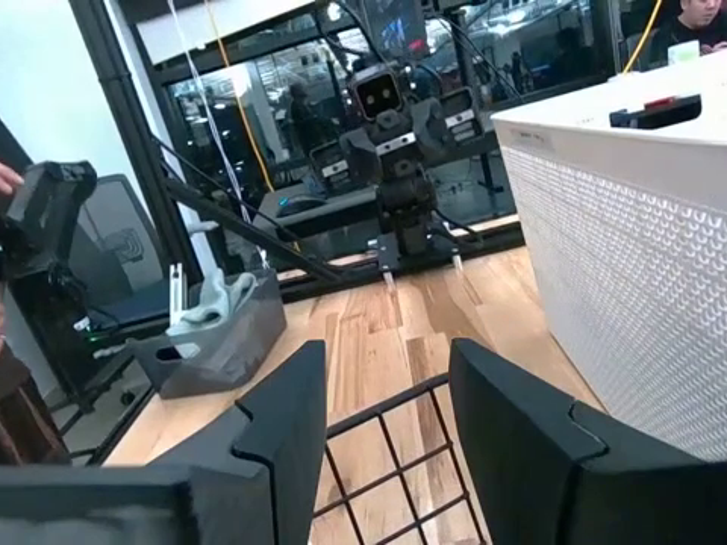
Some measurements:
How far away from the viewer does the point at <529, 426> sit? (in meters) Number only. 0.069
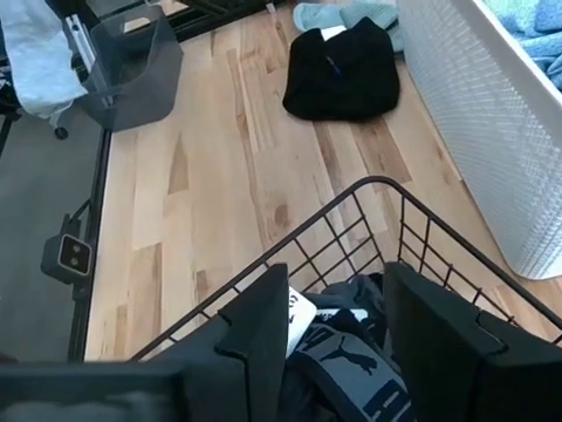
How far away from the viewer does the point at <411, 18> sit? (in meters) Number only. 0.384
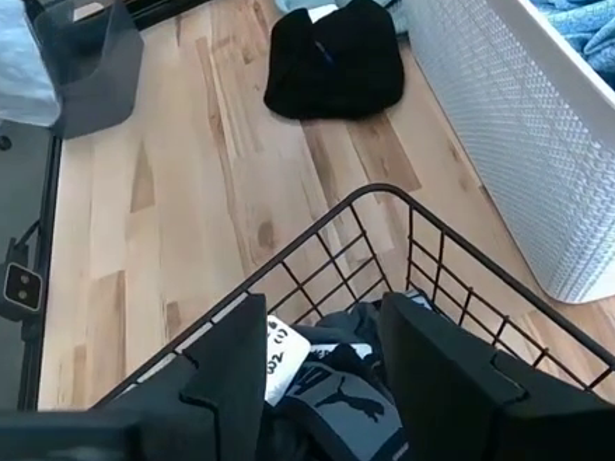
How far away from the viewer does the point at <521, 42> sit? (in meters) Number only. 0.220
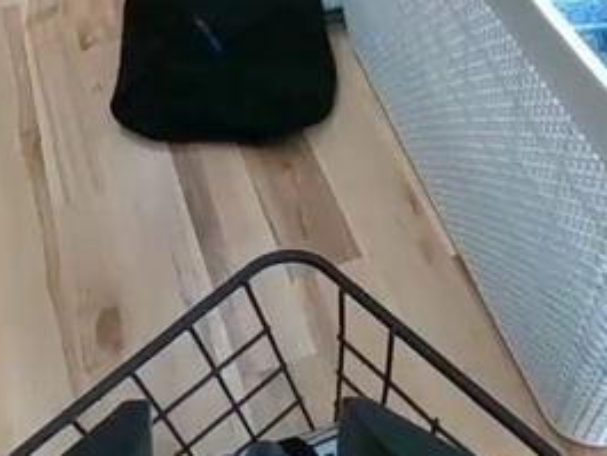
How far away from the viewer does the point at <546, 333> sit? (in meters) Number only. 0.316
